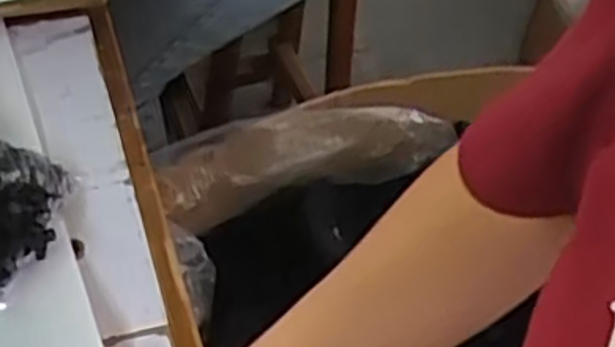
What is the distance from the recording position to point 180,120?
1552 mm

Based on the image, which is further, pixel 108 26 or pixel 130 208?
pixel 108 26

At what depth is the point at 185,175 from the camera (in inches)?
35.58

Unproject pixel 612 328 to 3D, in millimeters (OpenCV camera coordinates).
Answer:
(75, 38, 229)

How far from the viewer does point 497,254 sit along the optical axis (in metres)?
0.414

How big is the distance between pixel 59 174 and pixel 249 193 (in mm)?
305

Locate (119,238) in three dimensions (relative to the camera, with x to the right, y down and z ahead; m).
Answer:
(-0.137, 0.048, 0.663)

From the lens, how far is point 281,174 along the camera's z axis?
3.162ft

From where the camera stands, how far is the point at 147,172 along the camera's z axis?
70.6 cm

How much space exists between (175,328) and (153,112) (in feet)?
1.824

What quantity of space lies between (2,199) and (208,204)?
33.2 centimetres

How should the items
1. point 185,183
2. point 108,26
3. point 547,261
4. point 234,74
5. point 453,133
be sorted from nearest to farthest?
point 547,261
point 108,26
point 185,183
point 453,133
point 234,74

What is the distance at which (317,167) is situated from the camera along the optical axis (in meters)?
0.999

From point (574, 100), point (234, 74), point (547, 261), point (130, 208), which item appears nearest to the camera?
point (574, 100)

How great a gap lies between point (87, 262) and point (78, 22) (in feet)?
0.781

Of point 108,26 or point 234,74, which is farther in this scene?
point 234,74

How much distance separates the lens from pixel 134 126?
2.390 feet

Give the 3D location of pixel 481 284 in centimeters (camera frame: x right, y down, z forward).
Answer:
(7.8, 5.0, 41.5)

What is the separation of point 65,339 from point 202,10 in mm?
521

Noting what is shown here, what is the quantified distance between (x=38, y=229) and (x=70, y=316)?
2.48 inches

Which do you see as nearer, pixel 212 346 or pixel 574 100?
pixel 574 100

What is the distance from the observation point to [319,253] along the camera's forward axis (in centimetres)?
102.5

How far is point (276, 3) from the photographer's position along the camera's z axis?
110.5cm
